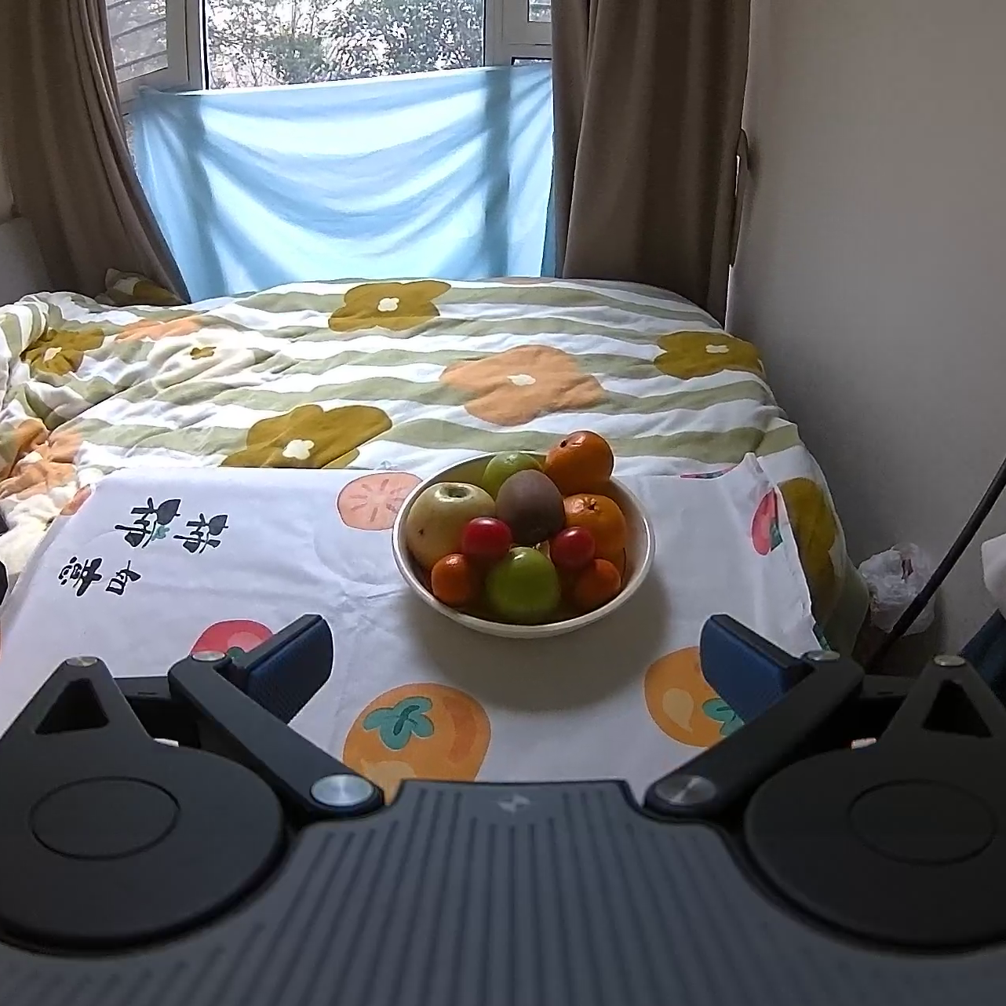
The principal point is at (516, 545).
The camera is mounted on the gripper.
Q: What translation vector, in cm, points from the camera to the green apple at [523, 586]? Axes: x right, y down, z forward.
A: 0.9, 6.7, 38.4
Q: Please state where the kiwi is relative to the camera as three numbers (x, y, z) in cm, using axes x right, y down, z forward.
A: 1.2, 1.4, 41.9
